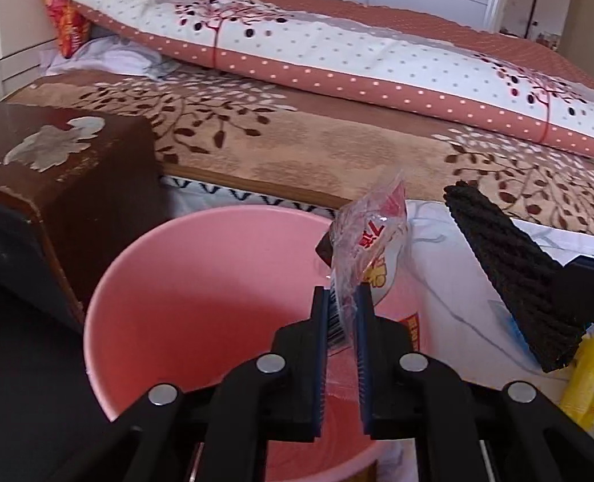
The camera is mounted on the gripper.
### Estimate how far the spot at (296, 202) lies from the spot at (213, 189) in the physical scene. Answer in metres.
Approx. 0.105 m

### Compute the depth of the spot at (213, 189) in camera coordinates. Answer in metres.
Approx. 0.424 m

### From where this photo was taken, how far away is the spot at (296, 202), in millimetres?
Approx. 414 mm

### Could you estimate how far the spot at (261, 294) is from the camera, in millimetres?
Approx. 334 mm

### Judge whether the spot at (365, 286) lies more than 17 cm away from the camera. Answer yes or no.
No

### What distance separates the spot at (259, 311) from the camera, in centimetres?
Approx. 34.5 cm

